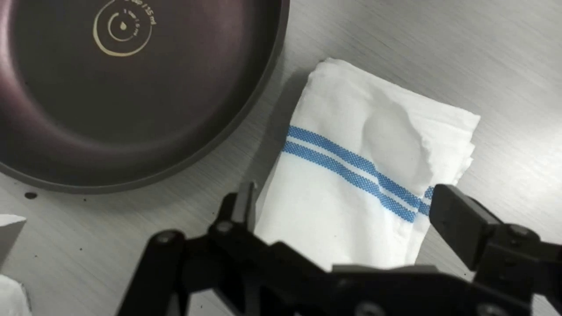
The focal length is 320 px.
Query: Give me the depth of the pan at (132, 105). Use mm. Roughly is fine. Tell me briefly.
Result: Somewhere near 312mm.
Query: What depth does the camera see the spot at (521, 149) at? Use mm. Roughly is fine. Tell me briefly.
Result: Close to 288mm.
Query: Let me know the depth of the counter at (531, 154). Use mm. Roughly is fine. Tell me briefly.
Result: Somewhere near 287mm.
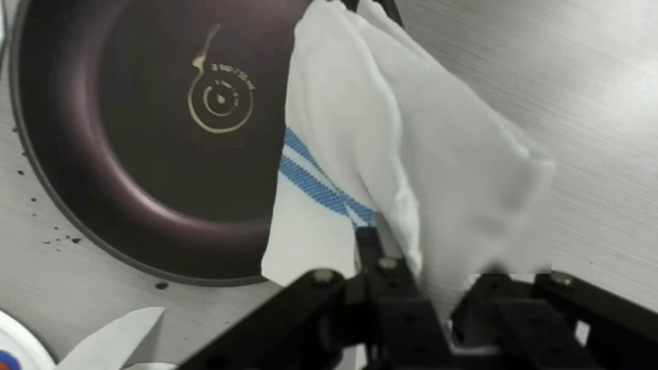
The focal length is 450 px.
Query: Give me the depth of the spot at (380, 258). Use mm. Roughly is fine. Tell me briefly.
Result: Somewhere near 133mm.
Query: What depth does the camera see the black pan at (146, 127) at? Use mm. Roughly is fine. Tell me briefly.
Result: Close to 409mm.
Query: Let me know the depth of the spot at (124, 331). Use mm. Roughly is fine. Tell me briefly.
Result: Somewhere near 397mm.
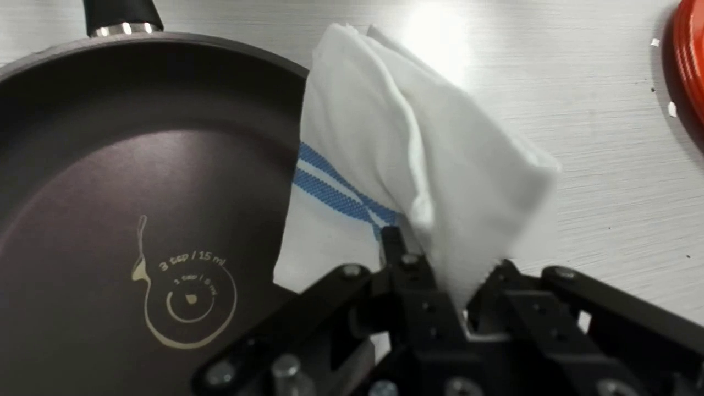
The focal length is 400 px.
Query: Give me the depth of the spot at (625, 214). Use mm. Roughly is fine. Tell me briefly.
Result: Somewhere near 391mm.
Query: What depth does the camera see the pan at (231, 181) at? Use mm. Roughly is fine. Tell me briefly.
Result: Close to 294mm.
Query: Let me know the depth of the spot at (430, 235). Use mm. Roughly is fine. Tell me briefly.
Result: Somewhere near 142mm.
